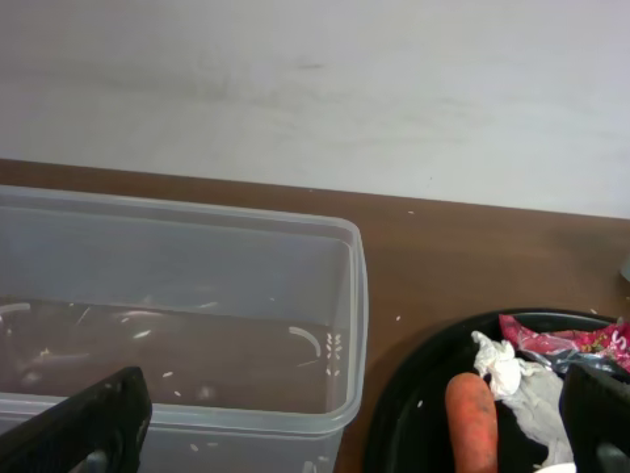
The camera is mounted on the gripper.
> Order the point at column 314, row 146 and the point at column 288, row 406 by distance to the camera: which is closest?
point at column 288, row 406
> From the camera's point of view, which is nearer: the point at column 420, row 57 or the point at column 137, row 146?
point at column 420, row 57
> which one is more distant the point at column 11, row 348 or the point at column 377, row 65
point at column 377, row 65
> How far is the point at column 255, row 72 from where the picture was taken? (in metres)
0.564
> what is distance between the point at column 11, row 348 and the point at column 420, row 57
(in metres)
0.515
